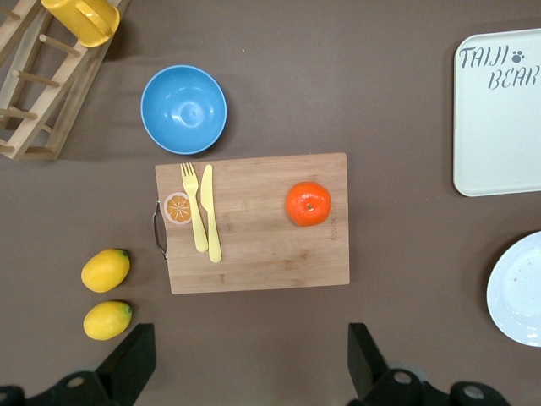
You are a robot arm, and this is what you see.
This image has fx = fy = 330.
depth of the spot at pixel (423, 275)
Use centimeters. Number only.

61.1

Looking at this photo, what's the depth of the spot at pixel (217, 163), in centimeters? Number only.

56.6

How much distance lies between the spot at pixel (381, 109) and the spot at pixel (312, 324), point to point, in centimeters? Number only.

41.5

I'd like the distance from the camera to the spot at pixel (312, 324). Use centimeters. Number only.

63.0

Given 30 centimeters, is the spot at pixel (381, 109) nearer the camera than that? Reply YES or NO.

NO

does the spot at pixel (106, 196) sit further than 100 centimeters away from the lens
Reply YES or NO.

NO

